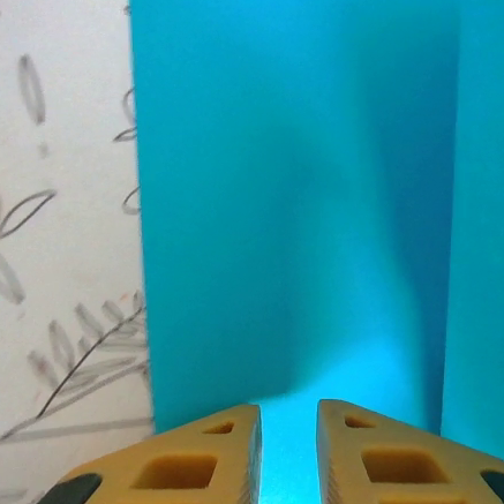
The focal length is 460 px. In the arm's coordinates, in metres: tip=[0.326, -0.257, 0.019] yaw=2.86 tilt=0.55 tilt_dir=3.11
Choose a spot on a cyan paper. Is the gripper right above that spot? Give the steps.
Cyan paper: pixel (296, 209)
Going straight down, the gripper lands at: (277, 411)
Error right in the picture ≈ 0.004 m
Error up in the picture ≈ 0.045 m
Picture right, in the arm's axes = (cos(yaw), sin(yaw)) = (cos(2.86), sin(2.86)) = (-0.961, 0.278)
Picture up, in the arm's axes = (-sin(yaw), cos(yaw)) = (-0.278, -0.961)
Move = error right * picture right + error up * picture up = 0.004 * (-0.961, 0.278) + 0.045 * (-0.278, -0.961) = (-0.016, -0.042) m
Target = tip + move = (0.326, -0.257) + (-0.016, -0.042) = (0.310, -0.299) m
Distance to move = sqrt((-0.016)^2 + (-0.042)^2) = 0.045 m
Lined up (within 0.02 m)? 0.045 >= 0.02, so no
